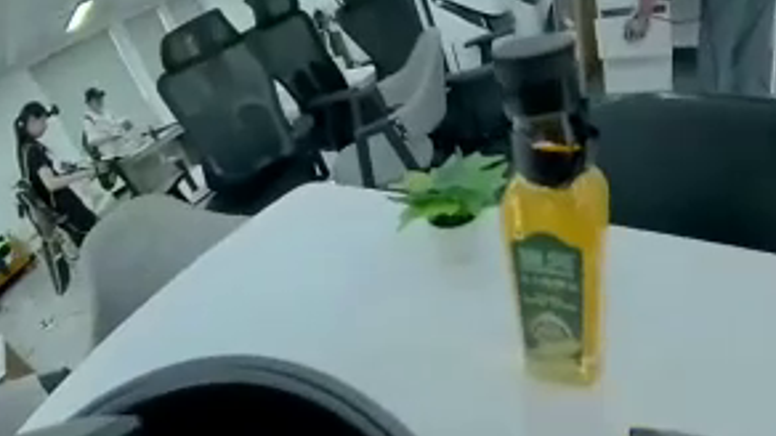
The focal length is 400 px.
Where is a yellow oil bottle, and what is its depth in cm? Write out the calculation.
Position in the image: (556, 211)
Endpoints: (502, 212), (606, 207)
Apparent size = sqrt((606 - 502)^2 + (212 - 207)^2) = 104 px
Actual size: about 4.8 cm
Depth = focal length * actual size / apparent size = 400 * 4.8 / 104 = 18.5 cm
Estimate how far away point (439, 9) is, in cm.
182.9
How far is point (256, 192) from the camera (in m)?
1.538
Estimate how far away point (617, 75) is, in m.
2.145
